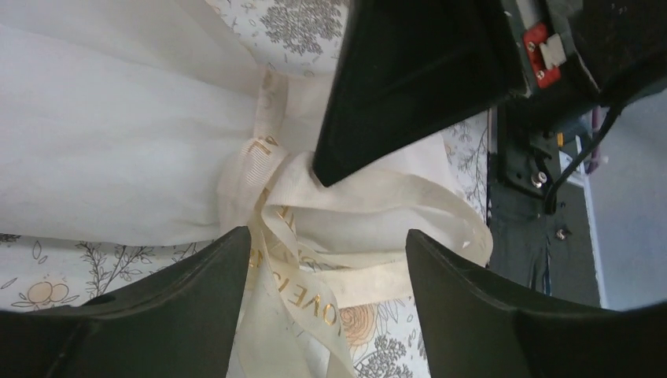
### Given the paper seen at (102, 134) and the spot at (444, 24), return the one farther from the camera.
the paper seen at (102, 134)

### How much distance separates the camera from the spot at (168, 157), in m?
~0.161 m

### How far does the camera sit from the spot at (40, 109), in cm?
~14.2 cm

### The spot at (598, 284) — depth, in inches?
~11.9 in

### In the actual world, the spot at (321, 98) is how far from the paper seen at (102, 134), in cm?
~12.1 cm

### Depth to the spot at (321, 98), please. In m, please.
~0.216 m

